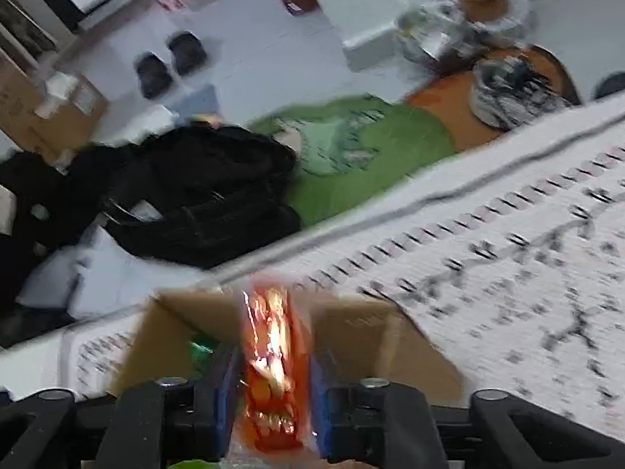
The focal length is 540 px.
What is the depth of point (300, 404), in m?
0.121
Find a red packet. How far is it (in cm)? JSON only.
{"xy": [272, 365], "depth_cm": 12.5}
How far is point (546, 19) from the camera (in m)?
1.063
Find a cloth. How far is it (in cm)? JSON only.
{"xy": [618, 257], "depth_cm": 25.0}
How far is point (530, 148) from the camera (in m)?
0.328
